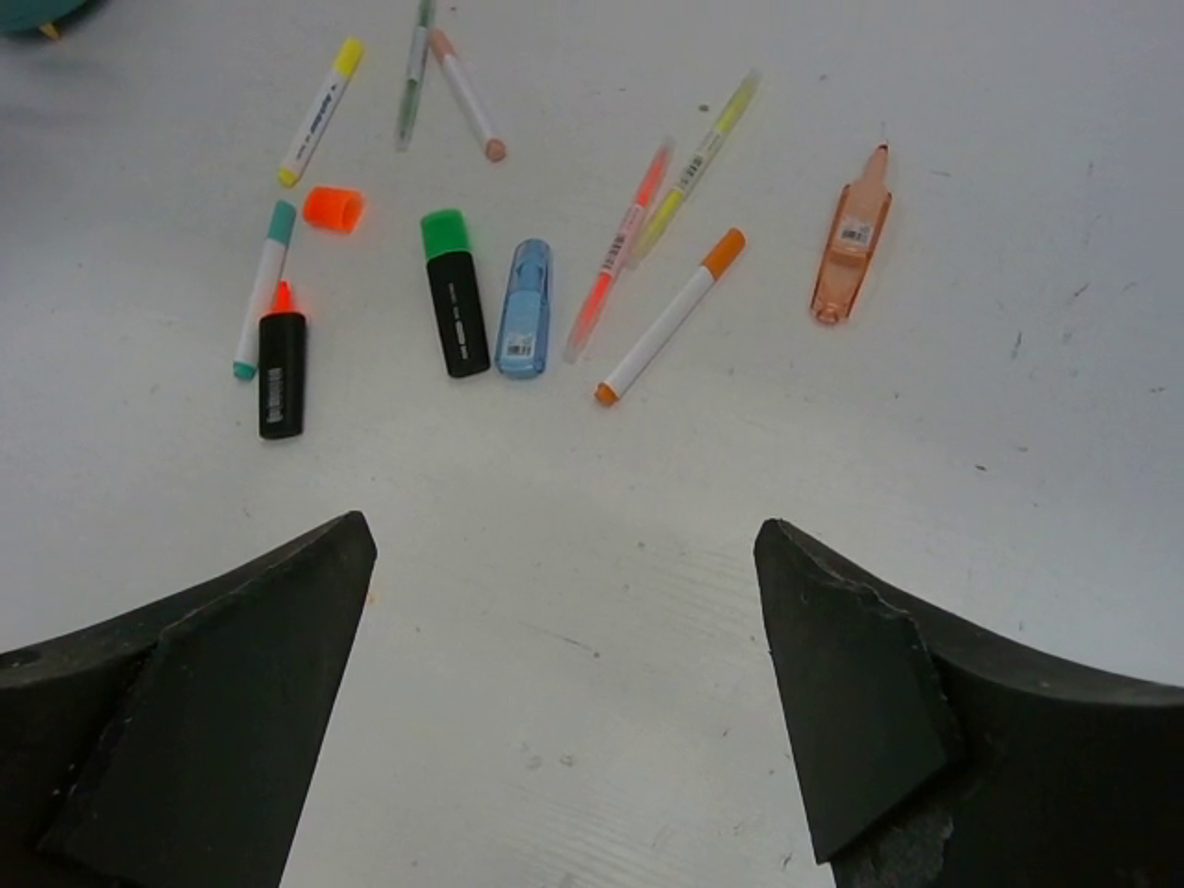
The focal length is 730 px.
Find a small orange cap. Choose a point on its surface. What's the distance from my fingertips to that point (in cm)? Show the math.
Where the fingertips would meet: at (561, 536), depth ≈ 14.9 cm
Small orange cap: at (729, 248), depth ≈ 39.7 cm
Forward = object depth − fingertip depth = 39.7 − 14.9 = 24.8 cm
Right of the fingertips ≈ 8.2 cm
Down from the fingertips ≈ -13.0 cm
Distance = √(forward² + right² + down²) = √(24.8² + 8.2² + (-13.0)²) = 29.2 cm
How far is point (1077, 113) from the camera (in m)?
0.396
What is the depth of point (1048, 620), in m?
0.312
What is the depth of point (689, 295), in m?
0.392
